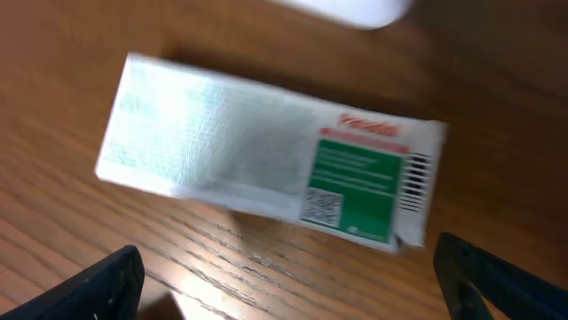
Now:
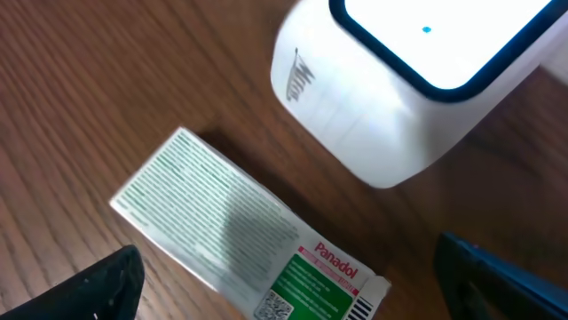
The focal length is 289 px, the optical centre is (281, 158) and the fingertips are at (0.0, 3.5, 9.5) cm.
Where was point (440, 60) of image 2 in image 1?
out of view
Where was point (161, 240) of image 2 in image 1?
[170, 185]
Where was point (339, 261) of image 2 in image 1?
[374, 125]
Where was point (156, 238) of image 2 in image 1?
[163, 186]
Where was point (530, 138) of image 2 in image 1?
out of view
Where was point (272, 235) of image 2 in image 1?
[286, 130]
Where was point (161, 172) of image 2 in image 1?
[134, 118]
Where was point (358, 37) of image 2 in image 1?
out of view
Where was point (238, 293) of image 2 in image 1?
[277, 205]
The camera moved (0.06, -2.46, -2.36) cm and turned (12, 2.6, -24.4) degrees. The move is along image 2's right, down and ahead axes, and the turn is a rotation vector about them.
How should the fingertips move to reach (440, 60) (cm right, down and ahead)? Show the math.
Same point in image 1: out of view, so can't triangulate
Depth ≈ 10.4 cm
Right of the camera = (x - centre x) × depth / focal length = (440 - 281) × 10.4 / 289 = 5.7 cm
Down from the camera = (y - centre y) × depth / focal length = (60 - 158) × 10.4 / 289 = -3.5 cm
Offset = (right, down, depth) - fingertips = (5.7, -3.5, 10.4) - (0.0, 3.5, 9.5) = (5.7, -7.0, 0.9) cm
Would closing now pinch that exact spot? no
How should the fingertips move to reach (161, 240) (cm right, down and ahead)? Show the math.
Same point in image 1: (170, 185)
Lens distortion: small
With the camera's turn undone = (170, 185) rotated by (-12, -2.6, 24.4) degrees = (138, 193)
Disparity in y = 193 - 240 = -47 px
Pixels from centre = 193 - 158 = 35 px
Depth = (focal length × move down - pixels from centre × move ahead) / disparity = (289 × (-2.46) - 35 × (-2.36)) / (-47) = (-710.94 - (-82.6)) / (-47) = -628.34 / (-47) = 13.4 cm
Right of the camera = (x - centre x) × depth / focal length = (161 - 281) × 13.4 / 289 = -5.6 cm
Down from the camera = (y - centre y) × depth / focal length = (240 - 158) × 13.4 / 289 = 3.8 cm
Offset = (right, down, depth) - fingertips = (-5.6, 3.8, 13.4) - (0.0, 3.5, 9.5) = (-5.6, 0.3, 3.9) cm
Would closing now pinch that exact spot? no
